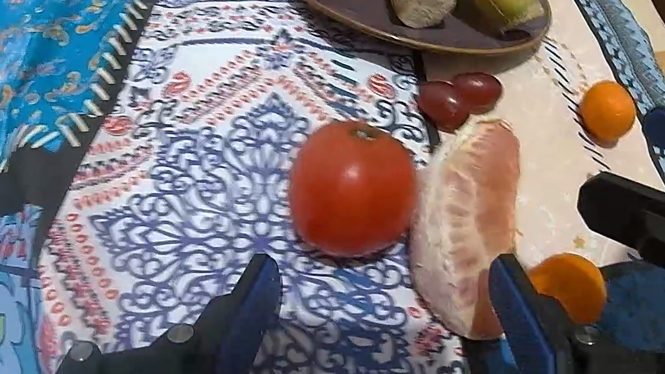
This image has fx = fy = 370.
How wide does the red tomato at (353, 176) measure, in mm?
41
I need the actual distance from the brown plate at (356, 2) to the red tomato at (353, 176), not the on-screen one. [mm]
140
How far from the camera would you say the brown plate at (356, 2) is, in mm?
210
